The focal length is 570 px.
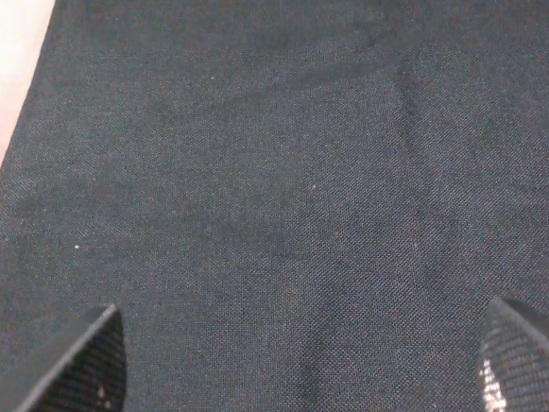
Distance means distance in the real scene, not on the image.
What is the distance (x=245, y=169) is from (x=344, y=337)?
147 mm

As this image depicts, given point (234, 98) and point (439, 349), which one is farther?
point (234, 98)

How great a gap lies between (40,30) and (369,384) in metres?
0.419

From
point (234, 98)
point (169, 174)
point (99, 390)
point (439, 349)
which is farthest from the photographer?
point (234, 98)

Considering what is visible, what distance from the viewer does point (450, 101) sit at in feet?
1.506

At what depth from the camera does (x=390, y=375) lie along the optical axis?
34.6cm

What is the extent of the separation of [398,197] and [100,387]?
345 millimetres

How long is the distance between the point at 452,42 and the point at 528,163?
0.133 meters

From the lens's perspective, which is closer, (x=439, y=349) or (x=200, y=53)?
(x=439, y=349)

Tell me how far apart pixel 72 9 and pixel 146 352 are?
494mm

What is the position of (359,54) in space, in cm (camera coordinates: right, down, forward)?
(7.3, -13.0, 49.0)

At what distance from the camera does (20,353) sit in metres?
0.363

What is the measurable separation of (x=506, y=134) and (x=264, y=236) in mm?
204

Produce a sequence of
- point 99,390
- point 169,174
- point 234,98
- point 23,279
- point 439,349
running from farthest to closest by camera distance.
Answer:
point 234,98, point 169,174, point 23,279, point 439,349, point 99,390

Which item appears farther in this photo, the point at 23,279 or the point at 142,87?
the point at 142,87

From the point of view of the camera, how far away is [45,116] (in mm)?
465

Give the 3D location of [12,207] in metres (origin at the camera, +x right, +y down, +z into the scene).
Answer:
(-0.188, 0.001, 0.419)

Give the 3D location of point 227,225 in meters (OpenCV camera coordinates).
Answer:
(-0.033, 0.014, 0.405)

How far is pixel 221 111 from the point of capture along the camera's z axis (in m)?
0.462

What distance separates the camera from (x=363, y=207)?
41.0 cm

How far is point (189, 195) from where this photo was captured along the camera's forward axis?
42.0 cm

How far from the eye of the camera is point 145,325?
0.362 feet

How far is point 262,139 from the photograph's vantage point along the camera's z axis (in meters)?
0.445
